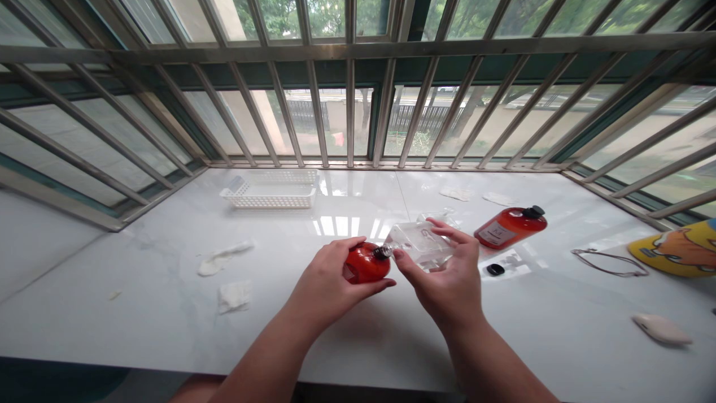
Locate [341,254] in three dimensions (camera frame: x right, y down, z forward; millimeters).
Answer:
(-23, 98, 245)

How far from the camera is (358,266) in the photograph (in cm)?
25.5

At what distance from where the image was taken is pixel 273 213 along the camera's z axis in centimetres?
49.8

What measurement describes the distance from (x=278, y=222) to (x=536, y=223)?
566mm

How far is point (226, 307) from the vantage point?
307mm

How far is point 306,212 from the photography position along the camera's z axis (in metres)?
0.495

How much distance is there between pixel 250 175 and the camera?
55.9 cm

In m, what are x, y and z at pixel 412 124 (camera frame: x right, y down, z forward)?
(0.169, -0.315, 0.549)

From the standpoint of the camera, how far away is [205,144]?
64.0 cm

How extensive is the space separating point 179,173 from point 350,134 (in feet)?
2.242

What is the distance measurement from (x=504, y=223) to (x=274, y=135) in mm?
2294

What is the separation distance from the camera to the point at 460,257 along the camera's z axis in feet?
0.735

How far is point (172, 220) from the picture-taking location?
477 mm

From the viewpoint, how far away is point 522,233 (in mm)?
370

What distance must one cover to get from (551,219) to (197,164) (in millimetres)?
1477

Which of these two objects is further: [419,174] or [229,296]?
[419,174]

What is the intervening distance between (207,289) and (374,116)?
0.739 metres

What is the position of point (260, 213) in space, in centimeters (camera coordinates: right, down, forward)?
(-28.8, 4.8, 49.5)

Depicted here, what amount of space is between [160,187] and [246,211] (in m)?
0.361
